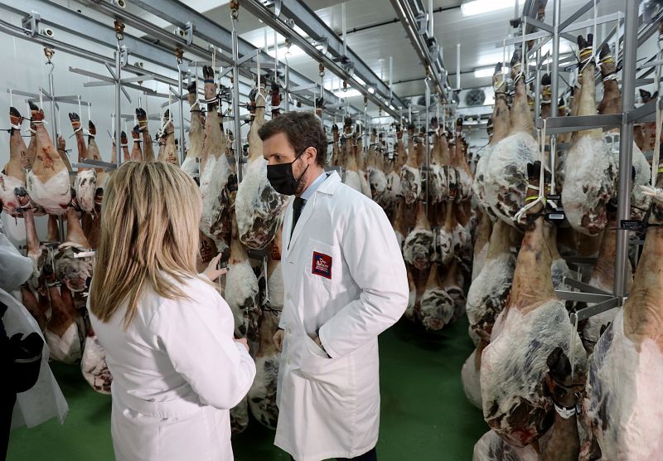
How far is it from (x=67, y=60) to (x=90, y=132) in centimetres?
170

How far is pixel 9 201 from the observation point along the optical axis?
3.22 meters

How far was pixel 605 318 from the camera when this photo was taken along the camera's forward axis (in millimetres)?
2092

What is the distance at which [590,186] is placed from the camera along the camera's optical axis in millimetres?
1936

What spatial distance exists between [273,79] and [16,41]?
9.87 ft

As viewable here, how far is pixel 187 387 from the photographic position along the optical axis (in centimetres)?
127

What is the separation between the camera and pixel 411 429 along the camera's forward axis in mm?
2859

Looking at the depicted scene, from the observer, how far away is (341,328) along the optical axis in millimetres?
1616

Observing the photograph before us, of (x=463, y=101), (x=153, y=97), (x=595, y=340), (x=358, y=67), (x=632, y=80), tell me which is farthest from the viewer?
(x=463, y=101)

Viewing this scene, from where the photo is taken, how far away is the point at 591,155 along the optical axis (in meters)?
1.96

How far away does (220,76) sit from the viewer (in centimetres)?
272

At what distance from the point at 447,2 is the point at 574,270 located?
148 inches

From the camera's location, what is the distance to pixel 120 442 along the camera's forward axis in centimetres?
136

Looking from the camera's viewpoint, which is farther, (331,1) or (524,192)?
(331,1)

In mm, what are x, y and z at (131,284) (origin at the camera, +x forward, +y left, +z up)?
(1147, 586, -159)

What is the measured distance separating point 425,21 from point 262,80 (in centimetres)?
145

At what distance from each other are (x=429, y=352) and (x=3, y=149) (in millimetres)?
4866

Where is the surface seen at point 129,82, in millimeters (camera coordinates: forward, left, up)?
(3227, 1661, 1218)

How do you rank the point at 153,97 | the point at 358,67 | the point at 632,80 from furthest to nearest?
1. the point at 153,97
2. the point at 358,67
3. the point at 632,80

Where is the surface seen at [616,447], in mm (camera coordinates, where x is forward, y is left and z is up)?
(1251, -908, -692)

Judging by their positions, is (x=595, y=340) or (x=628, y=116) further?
(x=595, y=340)

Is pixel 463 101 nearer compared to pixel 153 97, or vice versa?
pixel 153 97

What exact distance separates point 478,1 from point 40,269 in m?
5.60
